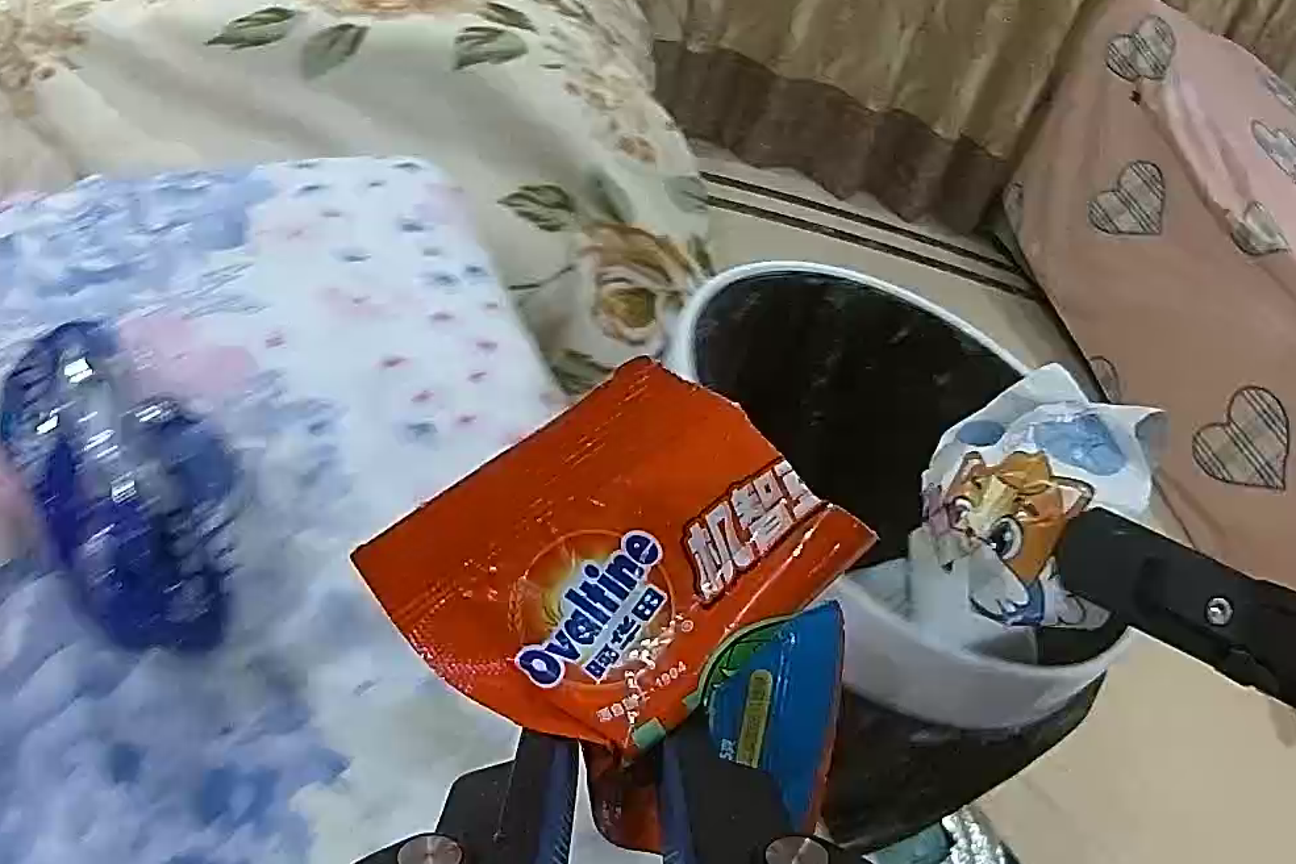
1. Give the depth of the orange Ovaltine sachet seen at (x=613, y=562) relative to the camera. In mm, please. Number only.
109
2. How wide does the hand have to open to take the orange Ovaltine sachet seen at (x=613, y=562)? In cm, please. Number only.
6
